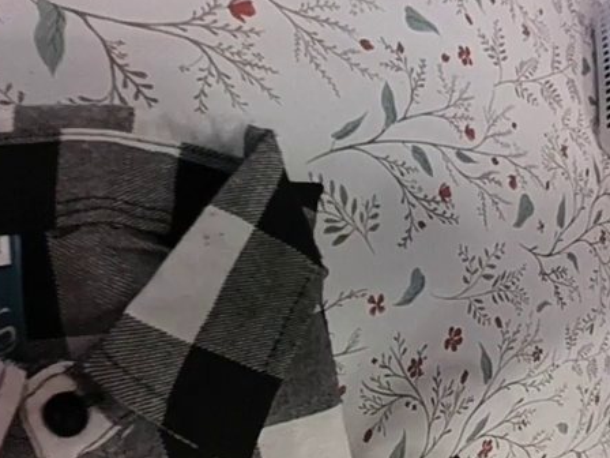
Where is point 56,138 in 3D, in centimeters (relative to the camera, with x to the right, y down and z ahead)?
(-7.0, -2.6, 11.7)

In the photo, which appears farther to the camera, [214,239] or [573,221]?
[573,221]

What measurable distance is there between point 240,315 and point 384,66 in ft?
0.650

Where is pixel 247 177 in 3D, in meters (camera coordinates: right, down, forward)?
(-0.017, -0.015, 0.135)

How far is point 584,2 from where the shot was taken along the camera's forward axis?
44.3cm

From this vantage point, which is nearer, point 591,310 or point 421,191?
point 421,191

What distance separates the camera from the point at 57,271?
112 millimetres

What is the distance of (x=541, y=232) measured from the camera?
1.110ft

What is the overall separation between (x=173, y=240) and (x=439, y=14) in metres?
0.266

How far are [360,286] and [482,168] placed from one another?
0.133 meters

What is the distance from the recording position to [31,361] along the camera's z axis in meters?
0.106

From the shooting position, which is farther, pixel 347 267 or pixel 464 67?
pixel 464 67

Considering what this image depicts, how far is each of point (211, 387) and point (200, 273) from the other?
32 millimetres

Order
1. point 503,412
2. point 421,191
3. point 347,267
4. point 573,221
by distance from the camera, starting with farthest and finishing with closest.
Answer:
point 573,221 > point 503,412 > point 421,191 > point 347,267

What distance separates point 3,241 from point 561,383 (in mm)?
408

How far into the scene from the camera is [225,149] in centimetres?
21.7

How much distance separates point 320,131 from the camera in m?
0.243

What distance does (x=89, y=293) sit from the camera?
11.5 centimetres

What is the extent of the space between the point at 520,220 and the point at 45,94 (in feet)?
1.044

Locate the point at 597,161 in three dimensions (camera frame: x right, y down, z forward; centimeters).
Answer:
(29.5, -7.1, 40.4)

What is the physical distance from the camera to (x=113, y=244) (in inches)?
4.76

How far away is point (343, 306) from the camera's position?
0.793 ft

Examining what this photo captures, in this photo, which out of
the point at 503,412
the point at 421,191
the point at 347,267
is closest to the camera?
the point at 347,267
